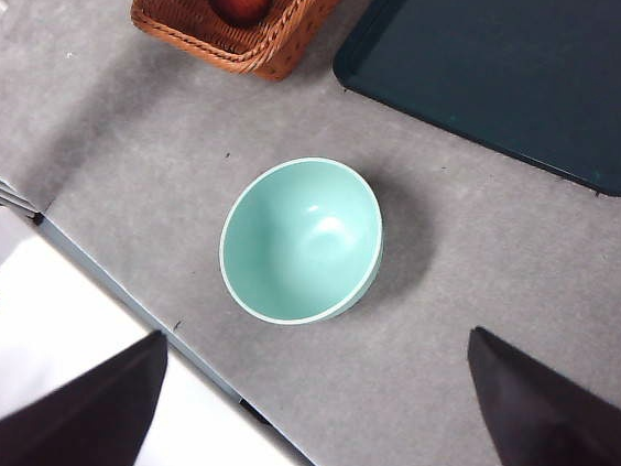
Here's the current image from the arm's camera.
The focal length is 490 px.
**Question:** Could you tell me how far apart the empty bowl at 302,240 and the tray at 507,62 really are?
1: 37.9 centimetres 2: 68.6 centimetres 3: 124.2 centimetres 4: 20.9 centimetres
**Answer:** 4

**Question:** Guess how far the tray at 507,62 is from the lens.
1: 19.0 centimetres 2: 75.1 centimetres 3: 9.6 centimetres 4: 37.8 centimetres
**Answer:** 4

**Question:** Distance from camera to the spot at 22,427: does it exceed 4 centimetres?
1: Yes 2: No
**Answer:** 1

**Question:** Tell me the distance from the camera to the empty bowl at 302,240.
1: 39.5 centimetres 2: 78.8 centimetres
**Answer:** 1

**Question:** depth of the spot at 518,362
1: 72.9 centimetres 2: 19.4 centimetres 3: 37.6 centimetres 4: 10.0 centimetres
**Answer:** 4

